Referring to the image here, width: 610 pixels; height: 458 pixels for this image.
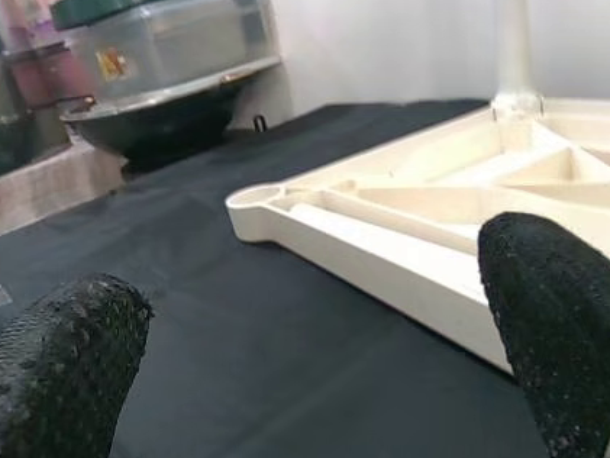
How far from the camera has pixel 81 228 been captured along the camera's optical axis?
658 mm

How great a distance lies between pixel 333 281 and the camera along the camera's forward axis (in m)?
0.417

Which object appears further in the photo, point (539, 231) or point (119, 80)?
point (119, 80)

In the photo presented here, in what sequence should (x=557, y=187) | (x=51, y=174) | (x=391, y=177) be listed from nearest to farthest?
1. (x=557, y=187)
2. (x=391, y=177)
3. (x=51, y=174)

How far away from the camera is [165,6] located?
92.6 cm

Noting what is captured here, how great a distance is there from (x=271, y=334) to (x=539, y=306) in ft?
0.967

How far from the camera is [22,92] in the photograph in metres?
1.210

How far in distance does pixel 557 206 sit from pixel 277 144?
492 millimetres

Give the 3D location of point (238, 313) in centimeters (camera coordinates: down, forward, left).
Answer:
(5.7, 40.0, 4.5)

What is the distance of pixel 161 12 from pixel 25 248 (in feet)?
1.527

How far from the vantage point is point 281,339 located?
1.180ft

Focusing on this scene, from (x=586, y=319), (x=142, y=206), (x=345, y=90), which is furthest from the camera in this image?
(x=345, y=90)

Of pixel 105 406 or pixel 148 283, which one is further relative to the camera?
pixel 148 283

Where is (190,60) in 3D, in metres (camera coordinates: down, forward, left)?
(-0.278, 0.966, 0.188)

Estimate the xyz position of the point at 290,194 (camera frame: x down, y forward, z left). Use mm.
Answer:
(-30, 509, 13)

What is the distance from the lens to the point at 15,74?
1.198 m

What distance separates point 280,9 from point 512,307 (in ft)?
3.387

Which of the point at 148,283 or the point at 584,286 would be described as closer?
the point at 584,286

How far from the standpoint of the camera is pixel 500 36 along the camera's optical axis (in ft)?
1.988

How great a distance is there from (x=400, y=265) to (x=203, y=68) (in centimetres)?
73.2

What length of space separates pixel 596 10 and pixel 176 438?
664 millimetres

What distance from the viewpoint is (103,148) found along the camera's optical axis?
103.7 cm

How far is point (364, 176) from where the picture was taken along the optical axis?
56.0cm
